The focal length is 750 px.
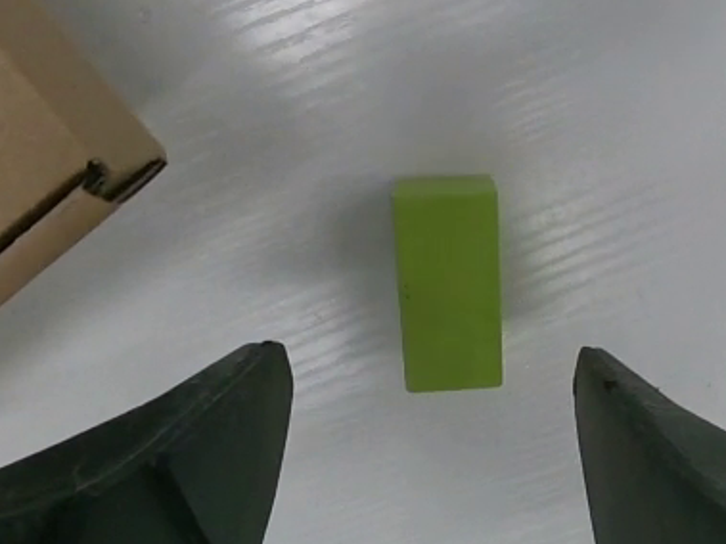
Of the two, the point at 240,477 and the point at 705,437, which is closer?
the point at 705,437

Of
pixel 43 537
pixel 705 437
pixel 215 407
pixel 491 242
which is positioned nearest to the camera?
pixel 43 537

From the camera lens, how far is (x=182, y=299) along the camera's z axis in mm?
211

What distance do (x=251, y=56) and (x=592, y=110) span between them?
0.087m

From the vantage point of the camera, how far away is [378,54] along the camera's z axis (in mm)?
188

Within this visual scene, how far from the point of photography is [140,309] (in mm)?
212

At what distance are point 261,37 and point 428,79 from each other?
0.139 feet

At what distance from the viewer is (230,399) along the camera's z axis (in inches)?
4.71

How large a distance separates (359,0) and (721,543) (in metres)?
0.153

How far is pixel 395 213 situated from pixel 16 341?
11.5cm

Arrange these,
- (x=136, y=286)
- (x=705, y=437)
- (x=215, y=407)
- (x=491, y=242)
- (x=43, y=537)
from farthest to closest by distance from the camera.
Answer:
(x=136, y=286) → (x=491, y=242) → (x=215, y=407) → (x=705, y=437) → (x=43, y=537)

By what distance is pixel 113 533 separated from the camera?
0.082m

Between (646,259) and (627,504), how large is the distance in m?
0.109

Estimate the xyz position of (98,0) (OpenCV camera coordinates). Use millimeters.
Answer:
(-63, -65, 189)

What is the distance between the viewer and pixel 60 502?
7.4 centimetres

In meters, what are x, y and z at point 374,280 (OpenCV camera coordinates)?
(0.004, 0.002, 0.206)

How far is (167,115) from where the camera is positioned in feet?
0.643

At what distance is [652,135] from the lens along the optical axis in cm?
18.9

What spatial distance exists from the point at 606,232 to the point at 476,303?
46 mm

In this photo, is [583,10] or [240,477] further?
[583,10]

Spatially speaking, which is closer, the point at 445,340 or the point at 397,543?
the point at 445,340

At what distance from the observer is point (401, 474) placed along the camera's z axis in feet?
0.732

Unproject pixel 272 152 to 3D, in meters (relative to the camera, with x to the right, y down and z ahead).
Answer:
(-0.023, -0.031, 0.197)
